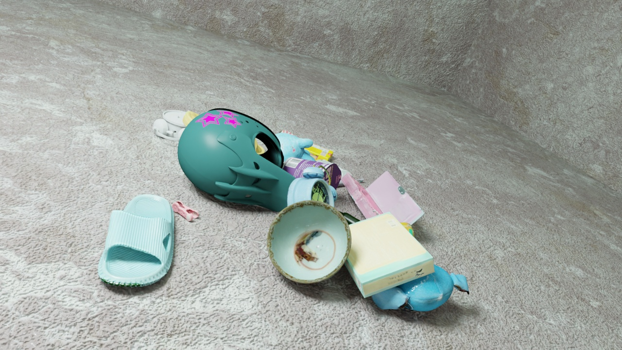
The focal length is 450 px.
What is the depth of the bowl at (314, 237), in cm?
86.6
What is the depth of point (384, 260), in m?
0.86
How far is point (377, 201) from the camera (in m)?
1.11
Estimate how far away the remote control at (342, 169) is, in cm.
133.8
